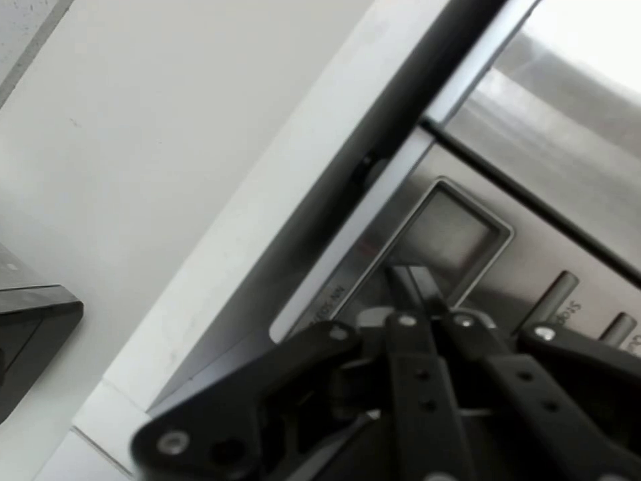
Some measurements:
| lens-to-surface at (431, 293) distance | 144 millimetres |
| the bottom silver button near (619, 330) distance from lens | 156 millimetres |
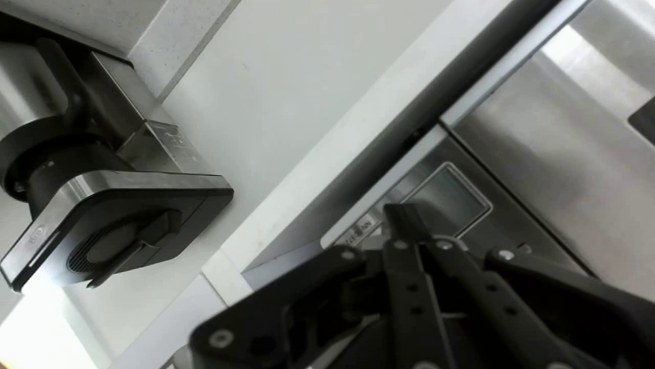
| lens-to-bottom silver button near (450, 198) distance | 180 millimetres |
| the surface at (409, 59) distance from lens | 175 millimetres |
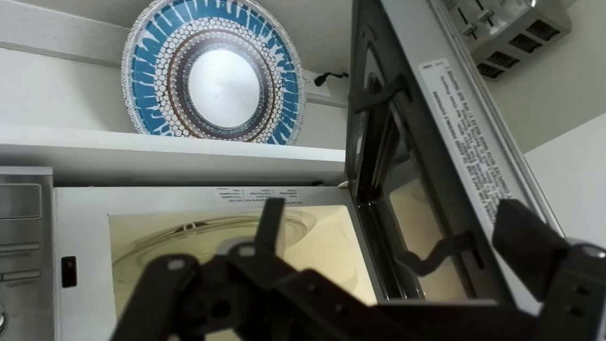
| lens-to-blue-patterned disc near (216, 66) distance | 861 millimetres |
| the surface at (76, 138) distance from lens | 349 millimetres |
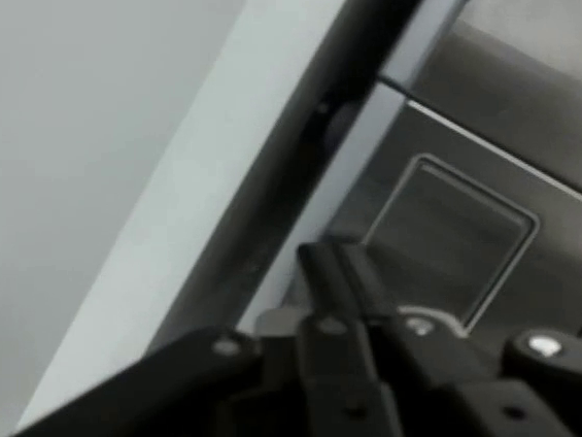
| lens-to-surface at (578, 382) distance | 119 millimetres |
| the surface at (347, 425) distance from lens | 96 millimetres |
